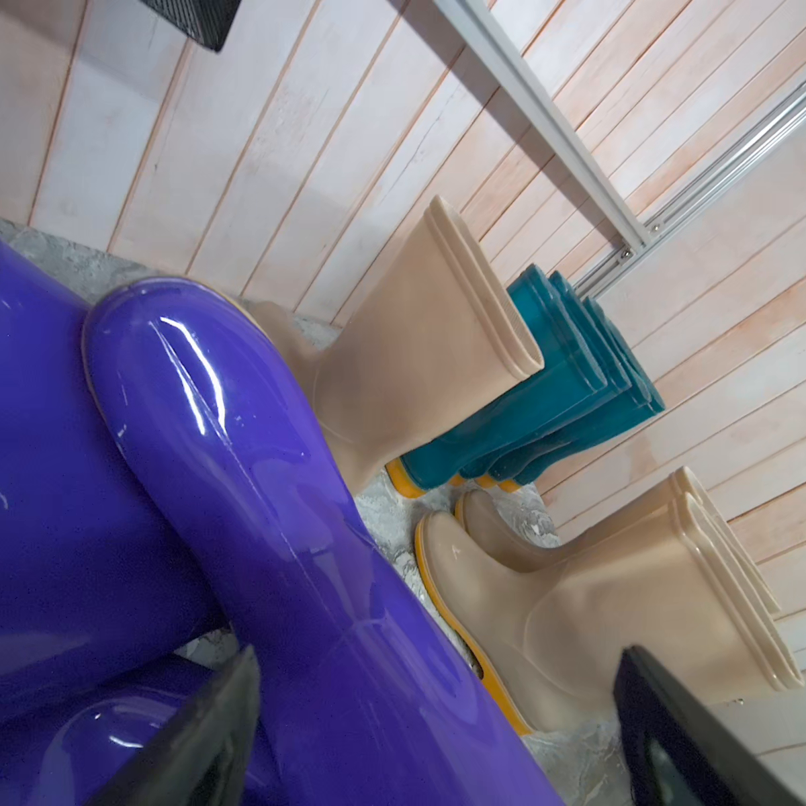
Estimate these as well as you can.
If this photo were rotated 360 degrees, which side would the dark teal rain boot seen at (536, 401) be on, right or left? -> Right
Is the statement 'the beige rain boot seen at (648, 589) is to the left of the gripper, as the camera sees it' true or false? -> False
